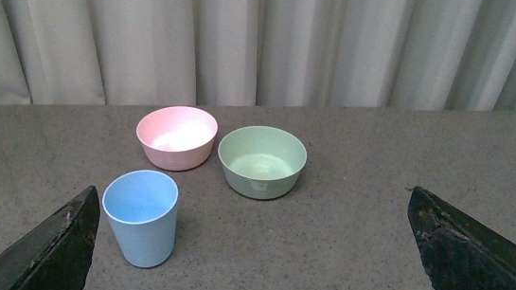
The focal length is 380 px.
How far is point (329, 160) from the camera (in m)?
0.571
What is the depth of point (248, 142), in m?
0.565
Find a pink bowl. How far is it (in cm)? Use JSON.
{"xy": [175, 135], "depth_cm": 61.6}
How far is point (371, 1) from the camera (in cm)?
64.3
